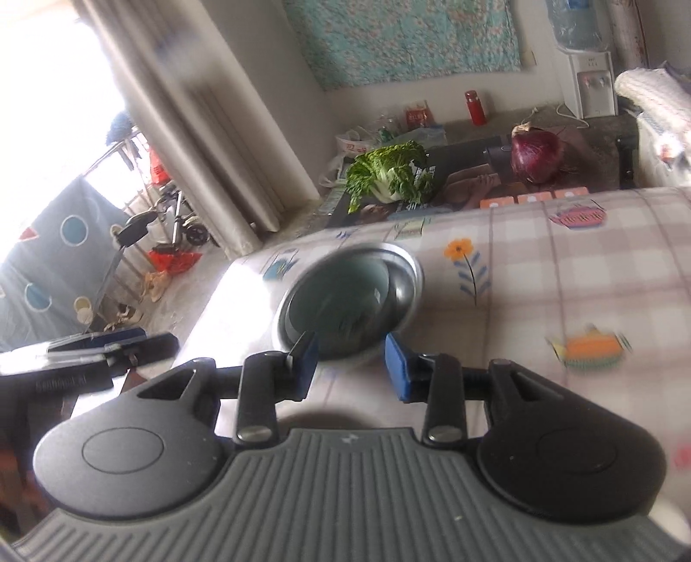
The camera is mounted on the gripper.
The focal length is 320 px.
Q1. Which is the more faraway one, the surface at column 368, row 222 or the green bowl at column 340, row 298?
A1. The surface at column 368, row 222.

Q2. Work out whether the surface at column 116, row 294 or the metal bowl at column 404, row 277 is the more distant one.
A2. The surface at column 116, row 294.

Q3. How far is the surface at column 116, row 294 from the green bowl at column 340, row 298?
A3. Approx. 2.349 metres.

